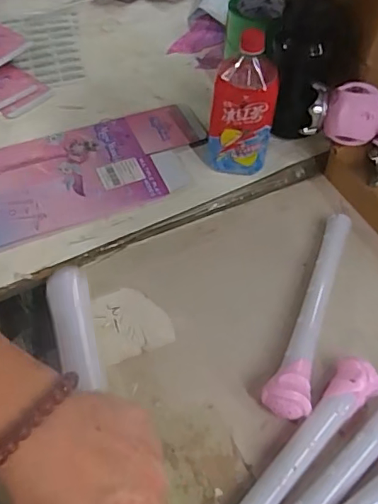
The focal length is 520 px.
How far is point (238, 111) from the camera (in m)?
0.719
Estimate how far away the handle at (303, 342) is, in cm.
65.0
